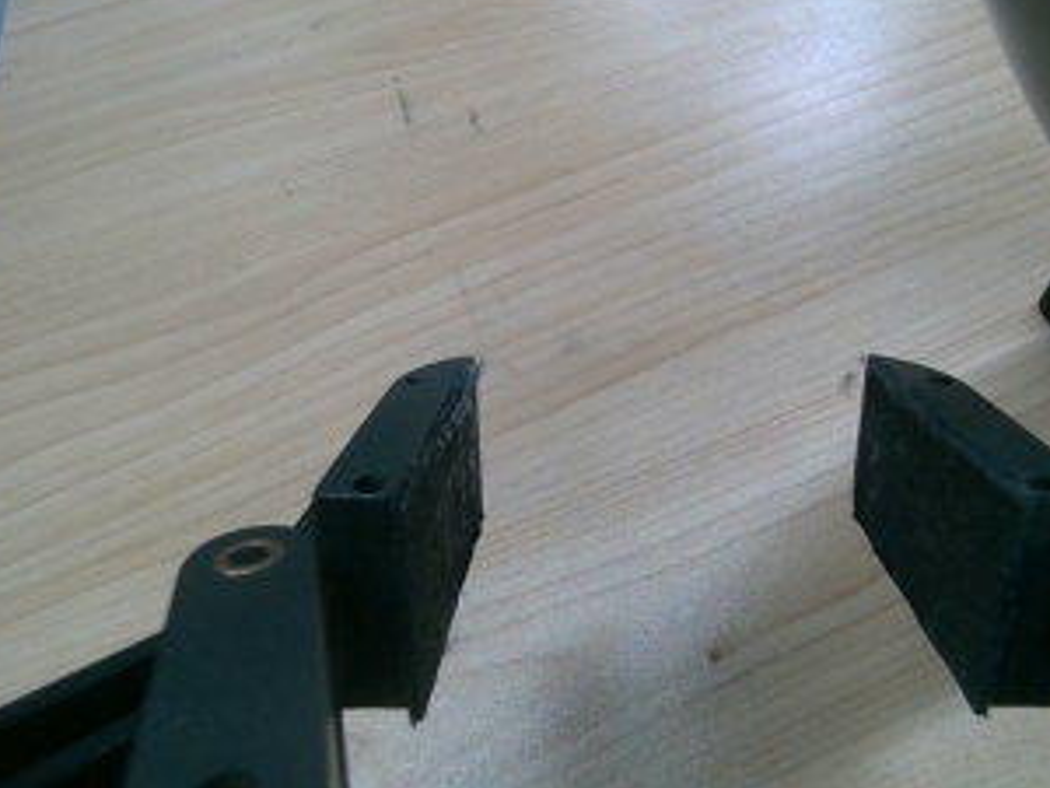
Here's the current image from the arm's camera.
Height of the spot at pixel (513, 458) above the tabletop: 0 millimeters.
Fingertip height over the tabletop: 54 millimeters.
